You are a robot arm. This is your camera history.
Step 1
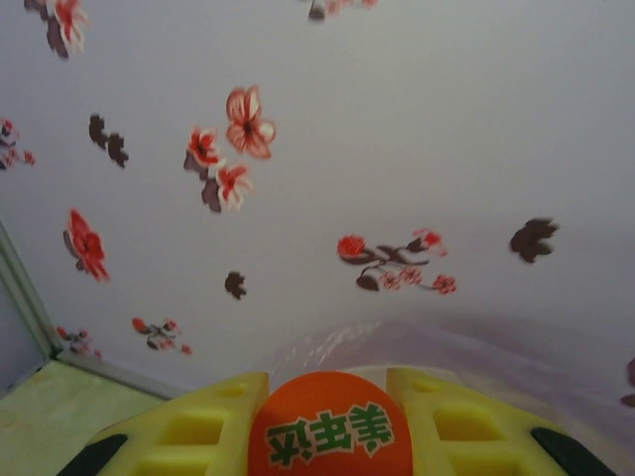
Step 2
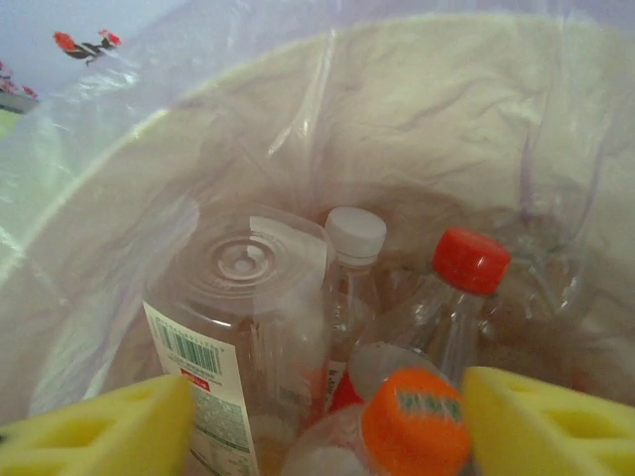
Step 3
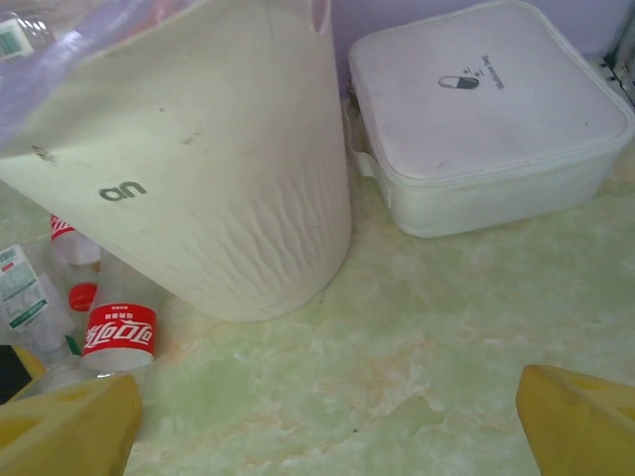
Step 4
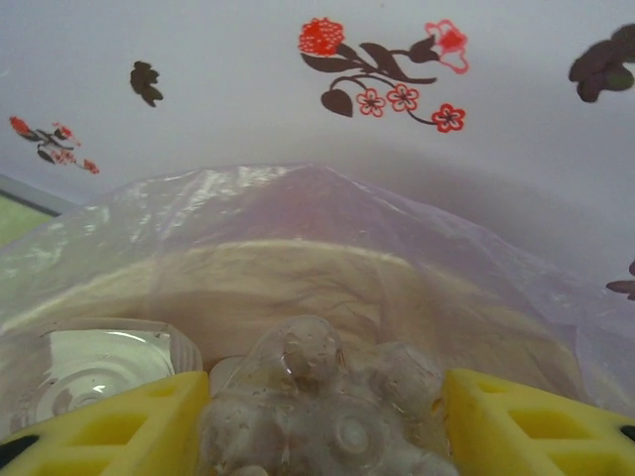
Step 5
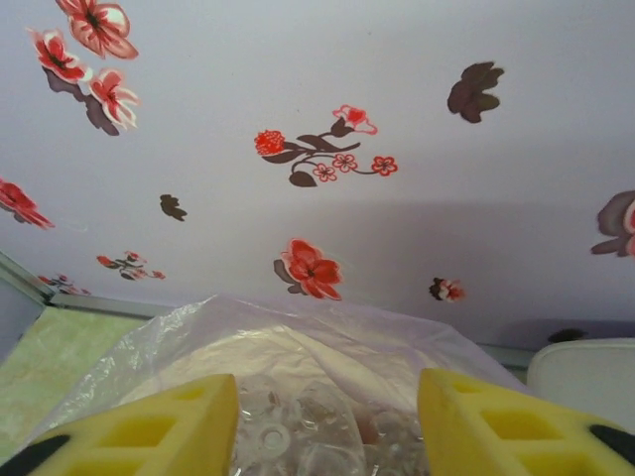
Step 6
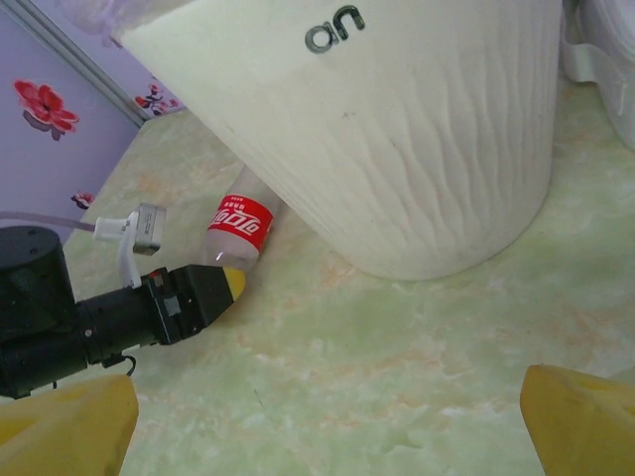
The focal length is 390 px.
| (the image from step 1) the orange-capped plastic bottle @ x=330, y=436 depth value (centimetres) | 6.7 |
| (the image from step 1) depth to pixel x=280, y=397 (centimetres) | 7.5 |
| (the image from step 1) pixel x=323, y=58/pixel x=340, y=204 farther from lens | pixel x=340, y=204 |
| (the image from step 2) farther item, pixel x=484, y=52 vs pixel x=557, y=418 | pixel x=484, y=52 |
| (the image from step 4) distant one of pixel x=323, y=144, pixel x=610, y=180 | pixel x=323, y=144 |
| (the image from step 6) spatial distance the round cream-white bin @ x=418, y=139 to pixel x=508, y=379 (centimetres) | 17.6 |
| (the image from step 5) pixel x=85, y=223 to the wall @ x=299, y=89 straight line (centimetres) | 39.2 |
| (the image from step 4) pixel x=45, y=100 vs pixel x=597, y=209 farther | pixel x=45, y=100 |
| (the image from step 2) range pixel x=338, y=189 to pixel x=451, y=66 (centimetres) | 6.1 |
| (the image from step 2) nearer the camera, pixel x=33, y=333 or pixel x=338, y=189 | pixel x=33, y=333 |
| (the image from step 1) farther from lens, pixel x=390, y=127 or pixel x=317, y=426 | pixel x=390, y=127 |
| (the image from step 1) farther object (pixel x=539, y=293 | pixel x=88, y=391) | pixel x=88, y=391 |
